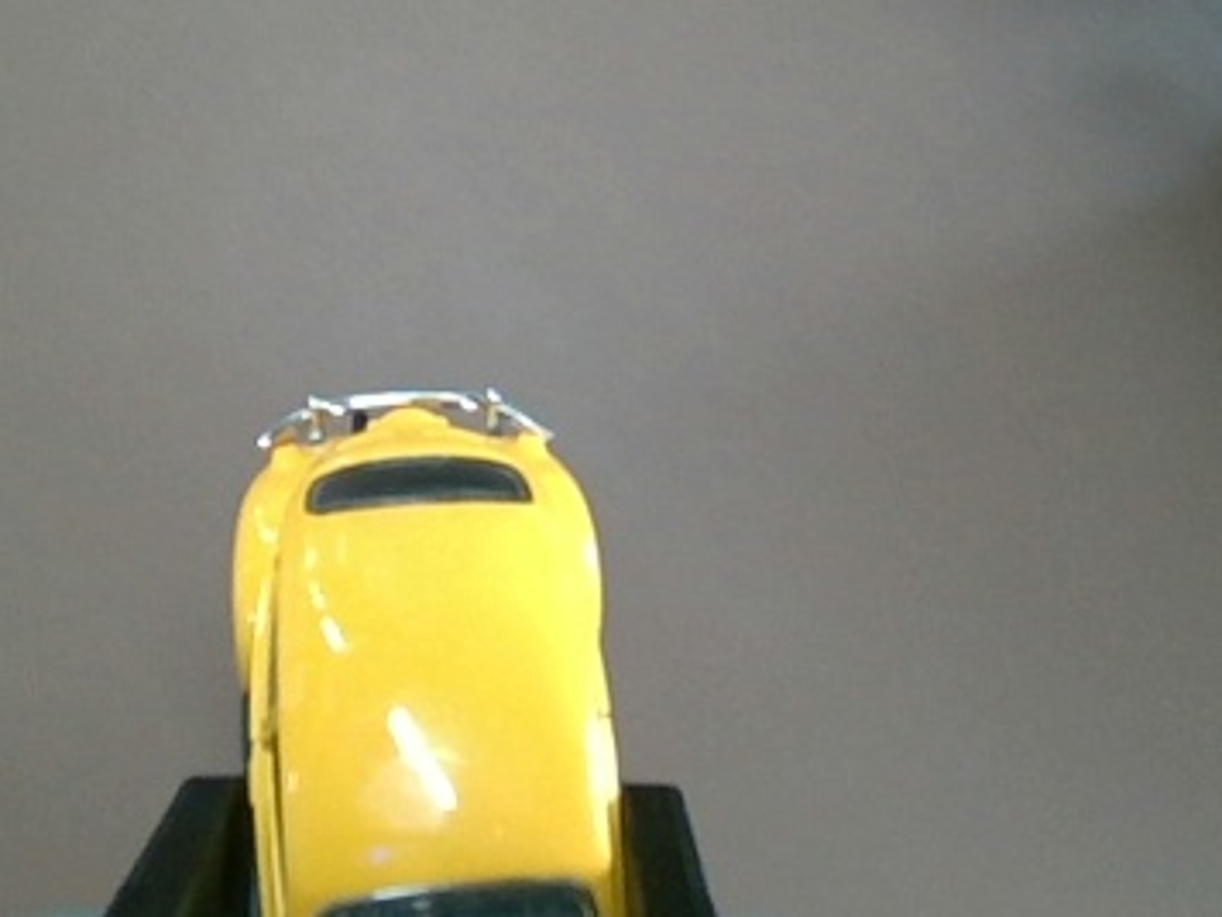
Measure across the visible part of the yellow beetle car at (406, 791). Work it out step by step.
True size ≈ 3.9 cm
Opposite edges: (252, 791), (616, 791)
Size in the image = 616 - 252 = 364 px
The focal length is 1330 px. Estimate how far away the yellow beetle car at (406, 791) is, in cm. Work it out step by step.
Distance = focal length * true size / size in the image = 1330 * 3.9 / 364 = 14.2 cm
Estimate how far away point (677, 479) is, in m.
0.47
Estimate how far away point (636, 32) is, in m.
0.49
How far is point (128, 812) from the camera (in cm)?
43.2
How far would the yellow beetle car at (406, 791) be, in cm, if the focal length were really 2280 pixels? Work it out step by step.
Distance = focal length * true size / size in the image = 2280 * 3.9 / 364 = 24.4 cm
